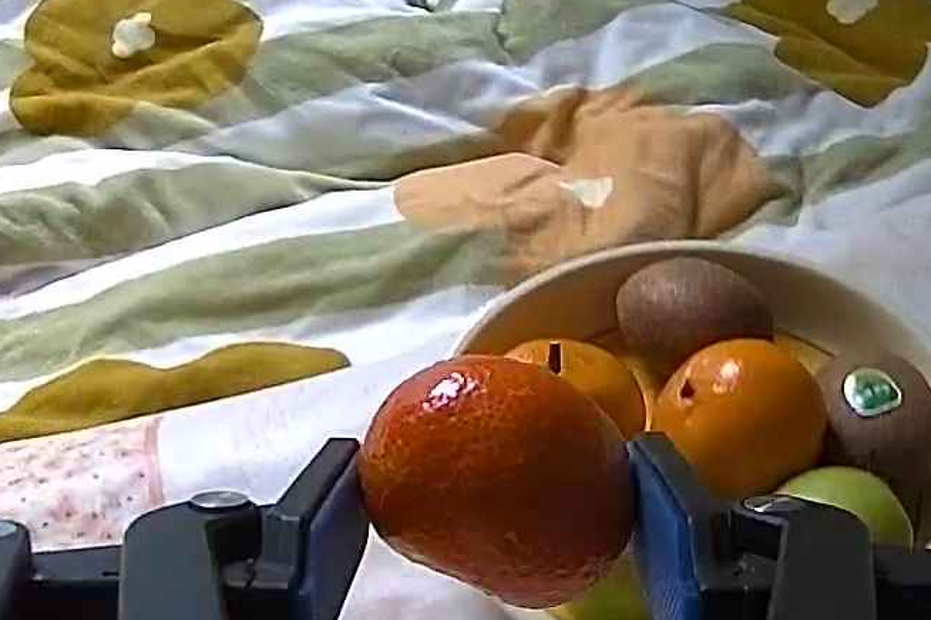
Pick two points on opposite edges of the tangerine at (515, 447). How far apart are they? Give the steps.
Real size ≈ 2.9 cm
Edge pixels: (455, 578), (550, 372)
Size in the image = √((550 − 455)² + (578 − 372)²) = 227 px
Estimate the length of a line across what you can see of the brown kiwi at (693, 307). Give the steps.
Real size ≈ 5.4 cm
Edge pixels: (620, 333), (753, 286)
Size in the image = √((753 − 620)² + (333 − 286)²) = 141 px
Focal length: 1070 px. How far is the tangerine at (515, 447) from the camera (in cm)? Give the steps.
Depth = focal length × real size / size in the image = 1070 × 2.9 / 227 = 13.7 cm
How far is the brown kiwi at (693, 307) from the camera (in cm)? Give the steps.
Depth = focal length × real size / size in the image = 1070 × 5.4 / 141 = 41.0 cm
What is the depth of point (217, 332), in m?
0.718
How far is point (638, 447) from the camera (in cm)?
13.6
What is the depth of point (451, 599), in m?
0.347
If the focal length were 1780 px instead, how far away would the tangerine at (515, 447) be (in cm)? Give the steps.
Depth = focal length × real size / size in the image = 1780 × 2.9 / 227 = 22.7 cm
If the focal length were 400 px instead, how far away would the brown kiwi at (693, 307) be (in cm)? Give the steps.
Depth = focal length × real size / size in the image = 400 × 5.4 / 141 = 15.3 cm
